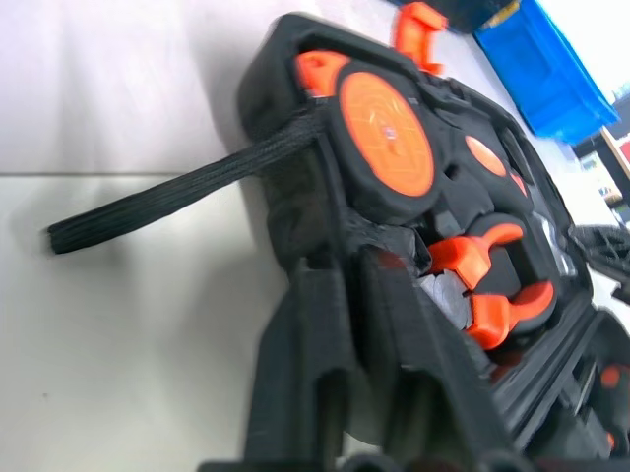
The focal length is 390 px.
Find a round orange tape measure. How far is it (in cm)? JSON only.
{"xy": [385, 130], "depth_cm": 12.8}
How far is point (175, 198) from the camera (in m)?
0.095
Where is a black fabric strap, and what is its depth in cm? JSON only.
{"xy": [188, 192], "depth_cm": 9.6}
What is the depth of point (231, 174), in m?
0.098
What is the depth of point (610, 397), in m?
0.211
